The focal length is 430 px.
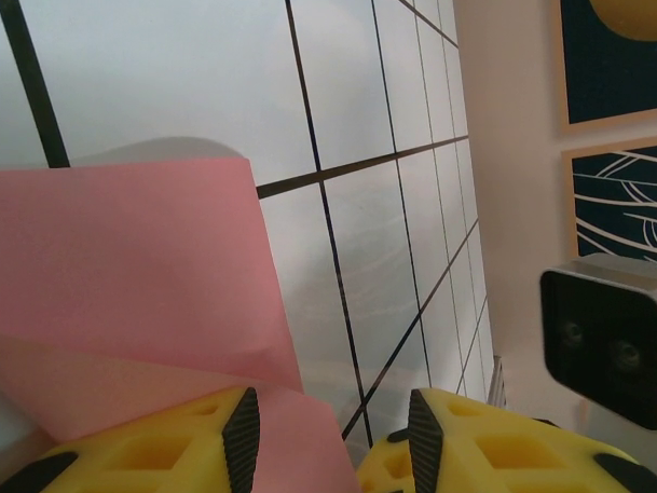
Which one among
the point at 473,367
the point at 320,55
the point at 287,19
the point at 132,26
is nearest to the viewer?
the point at 132,26

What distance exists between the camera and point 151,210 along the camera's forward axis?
0.301 feet

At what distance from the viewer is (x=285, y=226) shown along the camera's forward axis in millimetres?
142

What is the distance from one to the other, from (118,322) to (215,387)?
2.9 centimetres

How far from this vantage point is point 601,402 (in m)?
0.131

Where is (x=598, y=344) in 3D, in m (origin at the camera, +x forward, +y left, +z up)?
(0.128, -0.082, -0.030)

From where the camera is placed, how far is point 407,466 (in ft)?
0.459

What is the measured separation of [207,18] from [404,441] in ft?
0.481

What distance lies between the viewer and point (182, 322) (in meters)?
0.097

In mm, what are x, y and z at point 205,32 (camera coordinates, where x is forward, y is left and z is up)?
(114, 33, 57)

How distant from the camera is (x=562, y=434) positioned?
0.069 m

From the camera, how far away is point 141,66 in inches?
3.73

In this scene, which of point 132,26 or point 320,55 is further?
point 320,55

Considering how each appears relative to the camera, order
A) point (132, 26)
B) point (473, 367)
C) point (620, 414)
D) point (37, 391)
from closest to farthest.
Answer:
point (37, 391)
point (132, 26)
point (620, 414)
point (473, 367)

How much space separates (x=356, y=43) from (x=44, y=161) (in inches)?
6.77

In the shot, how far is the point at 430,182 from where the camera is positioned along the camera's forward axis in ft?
1.070

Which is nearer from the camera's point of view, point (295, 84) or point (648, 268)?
point (648, 268)

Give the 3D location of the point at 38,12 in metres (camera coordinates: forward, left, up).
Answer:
(0.076, 0.052, 0.042)

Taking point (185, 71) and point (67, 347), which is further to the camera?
point (185, 71)

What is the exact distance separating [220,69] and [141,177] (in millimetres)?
46

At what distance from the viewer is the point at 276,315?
0.129m

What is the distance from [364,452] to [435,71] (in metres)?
0.311

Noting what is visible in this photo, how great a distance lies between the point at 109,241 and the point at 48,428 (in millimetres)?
34
